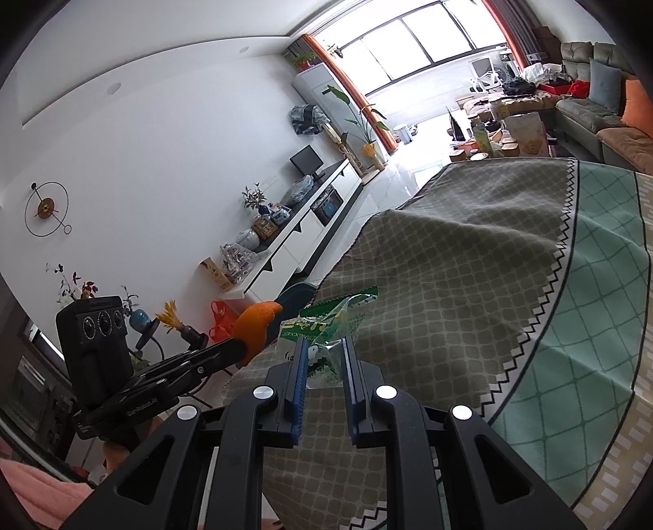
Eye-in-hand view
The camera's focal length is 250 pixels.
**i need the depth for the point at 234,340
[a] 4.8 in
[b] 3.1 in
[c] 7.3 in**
[c]

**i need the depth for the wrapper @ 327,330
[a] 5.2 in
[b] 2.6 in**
[a]

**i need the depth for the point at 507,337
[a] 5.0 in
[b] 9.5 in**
[a]

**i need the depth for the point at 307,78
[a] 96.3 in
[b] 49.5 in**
[a]

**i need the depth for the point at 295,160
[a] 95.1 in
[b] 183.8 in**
[a]

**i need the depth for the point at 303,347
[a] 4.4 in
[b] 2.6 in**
[a]

